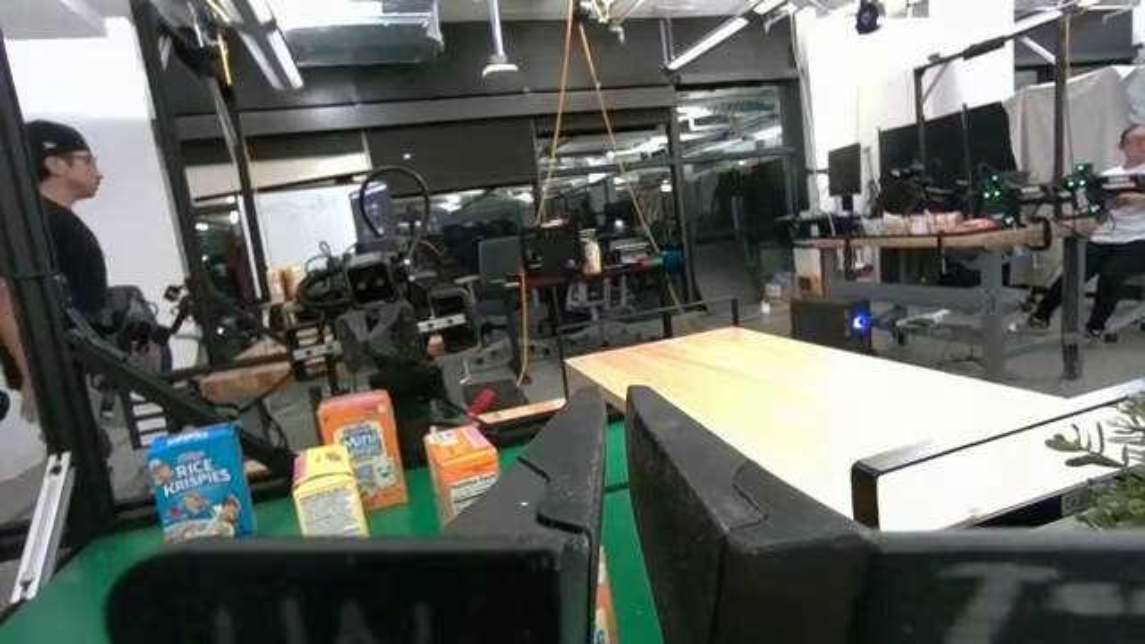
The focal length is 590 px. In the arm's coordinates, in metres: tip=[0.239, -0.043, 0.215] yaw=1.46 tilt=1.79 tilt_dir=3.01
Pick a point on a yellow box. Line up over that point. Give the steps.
Yellow box: at (328, 501)
Where the gripper would land: below the picture
Error right in the picture ≈ -0.196 m
Error up in the picture ≈ 0.276 m
Picture right, in the arm's axes = (cos(yaw), sin(yaw)) = (cos(1.46), sin(1.46)) = (0.111, 0.994)
Picture up, in the arm's axes = (-sin(yaw), cos(yaw)) = (-0.994, 0.111)
Move = error right * picture right + error up * picture up = -0.196 * (0.111, 0.994) + 0.276 * (-0.994, 0.111) = (-0.296, -0.164) m
Target = tip + move = (0.239, -0.043) + (-0.296, -0.164) = (-0.057, -0.207) m
Distance to move = sqrt((-0.296)^2 + (-0.164)^2) = 0.338 m
Lined up already (within 0.02 m)? 0.338 >= 0.02, so no
